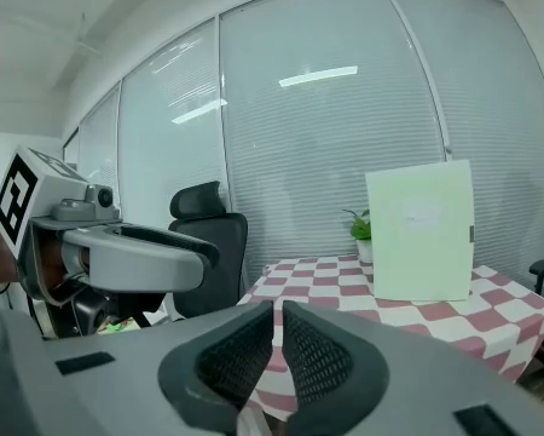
I want the one farther from the camera, the board located at x=421, y=230 or point x=148, y=110.
A: point x=148, y=110
B: the board located at x=421, y=230
A
What's the distance from my viewpoint to point x=306, y=252?
A: 35.3 inches
B: 18.1 inches
C: 68.9 inches
A
Depth ordering question: point x=190, y=150 in front of point x=235, y=250 relative to the camera?
A: No
B: Yes
A
